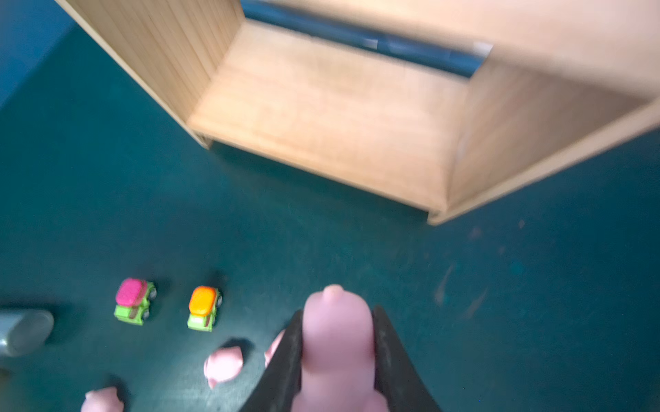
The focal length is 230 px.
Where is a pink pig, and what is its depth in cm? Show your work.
Location: (223, 365)
Opposite edges: (217, 350), (230, 379)
Size in pixels = √((230 − 217)² + (379 − 350)²) = 32 px
Actual size ≈ 3.6 cm
Depth = focal length × actual size / size in pixels = 230 × 3.6 / 32 = 25.9 cm
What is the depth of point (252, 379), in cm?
29.4
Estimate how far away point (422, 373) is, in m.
0.295
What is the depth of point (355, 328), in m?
0.082
